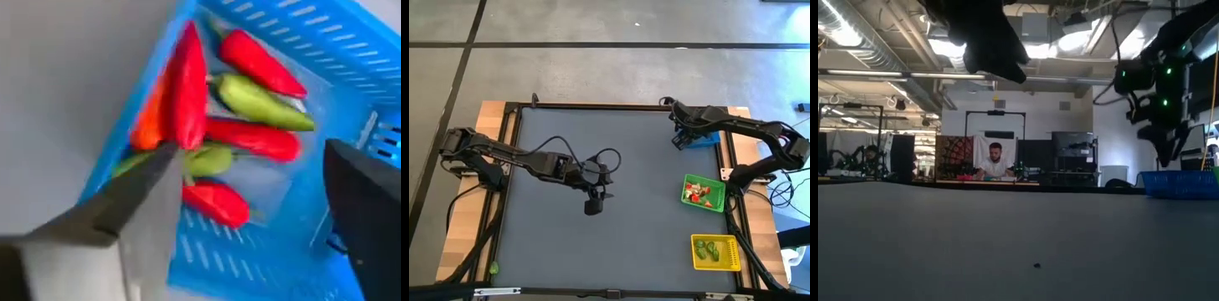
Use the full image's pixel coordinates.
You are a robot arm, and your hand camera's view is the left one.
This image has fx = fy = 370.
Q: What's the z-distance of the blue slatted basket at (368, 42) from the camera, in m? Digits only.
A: 0.145
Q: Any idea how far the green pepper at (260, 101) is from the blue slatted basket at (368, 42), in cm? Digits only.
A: 5.3
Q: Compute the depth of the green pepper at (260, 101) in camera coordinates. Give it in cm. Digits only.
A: 17.2
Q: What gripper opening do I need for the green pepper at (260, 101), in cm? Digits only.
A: 1.6
